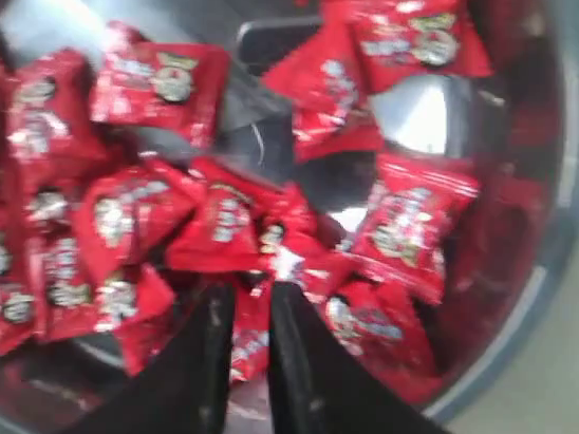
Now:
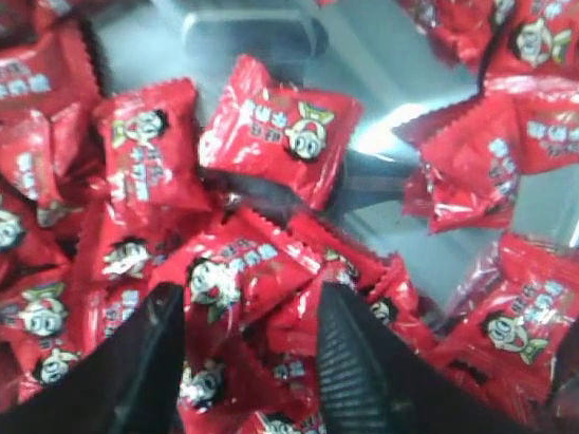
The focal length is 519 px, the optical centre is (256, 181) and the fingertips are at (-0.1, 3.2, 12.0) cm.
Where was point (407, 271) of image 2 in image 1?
[304, 196]
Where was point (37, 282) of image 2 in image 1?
out of view
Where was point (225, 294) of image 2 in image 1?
[122, 222]
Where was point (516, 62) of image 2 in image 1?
out of view
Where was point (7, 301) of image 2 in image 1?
out of view
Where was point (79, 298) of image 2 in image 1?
[19, 243]
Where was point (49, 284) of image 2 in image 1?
out of view
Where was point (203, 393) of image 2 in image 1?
[123, 309]
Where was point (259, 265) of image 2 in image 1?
[149, 197]
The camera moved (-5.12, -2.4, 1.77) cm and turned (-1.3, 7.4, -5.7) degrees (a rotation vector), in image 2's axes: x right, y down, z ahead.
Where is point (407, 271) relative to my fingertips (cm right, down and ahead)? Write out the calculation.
Match in image 1: (304, 196)
Lens distortion: small
Corrected for the turn = (304, 196) rotated by (1.3, -7.4, 5.7) degrees = (236, 186)
Parallax in x = 236 - 407 = -171 px
Pixels from centre = 236 - 256 = -20 px
Depth = (focal length · move right - pixels from centre · move ahead) / parallax = (519 · (-5.12) - (-20) · 1.77) / (-171) = (-2657.28 - (-35.4)) / (-171) = -2621.88 / (-171) = 15.3 cm
Right of the camera = (x - centre x) · depth / focal length = (407 - 256) · 15.3 / 519 = 4.5 cm
Down from the camera = (y - centre y) · depth / focal length = (271 - 181) · 15.3 / 519 = 2.7 cm
From the fingertips = (right, down, depth) - fingertips = (4.5, 2.7, 15.3) - (-0.1, 3.2, 12.0) = (4.6, -0.5, 3.3) cm
If I closed now, would that point be between the fingertips? no
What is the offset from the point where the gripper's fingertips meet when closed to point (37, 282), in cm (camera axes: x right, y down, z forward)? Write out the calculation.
Match in image 1: out of view, so can't triangulate
Depth by eye ≈ 13.7 cm
Right of the camera = (x - centre x) · depth / focal length = (37 - 256) · 13.7 / 519 = -5.8 cm
Down from the camera = (y - centre y) · depth / focal length = (282 - 181) · 13.7 / 519 = 2.7 cm
From the fingertips = (right, down, depth) - fingertips = (-5.8, 2.7, 13.7) - (-0.1, 3.2, 12.0) = (-5.7, -0.5, 1.7) cm
If I closed now, would that point be between the fingertips? no
